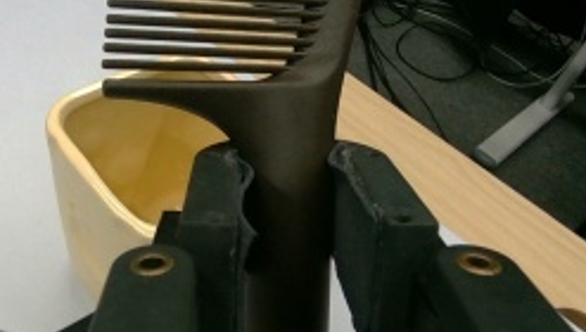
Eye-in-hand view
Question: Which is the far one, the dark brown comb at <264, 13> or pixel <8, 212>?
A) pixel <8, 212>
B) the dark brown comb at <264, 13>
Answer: A)

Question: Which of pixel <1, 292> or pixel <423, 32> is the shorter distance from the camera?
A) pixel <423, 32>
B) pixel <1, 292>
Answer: B)

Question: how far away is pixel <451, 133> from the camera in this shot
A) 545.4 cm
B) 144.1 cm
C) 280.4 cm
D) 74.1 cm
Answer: B)

